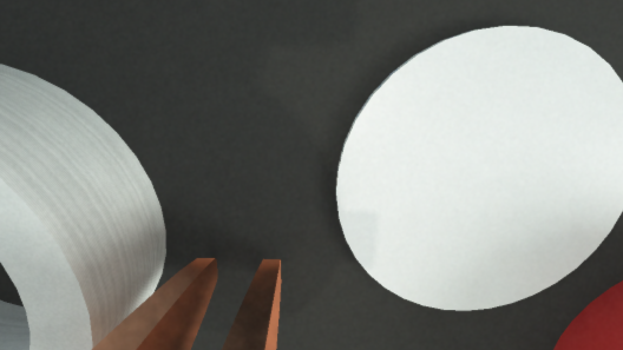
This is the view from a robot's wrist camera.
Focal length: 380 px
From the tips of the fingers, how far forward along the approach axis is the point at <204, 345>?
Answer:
0.2 inches
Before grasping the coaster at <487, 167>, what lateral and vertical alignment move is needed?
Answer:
right: 3.2 inches / up: 1.5 inches
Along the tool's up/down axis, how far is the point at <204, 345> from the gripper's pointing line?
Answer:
down: 1.5 inches
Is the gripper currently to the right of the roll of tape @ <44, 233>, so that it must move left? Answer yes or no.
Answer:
yes
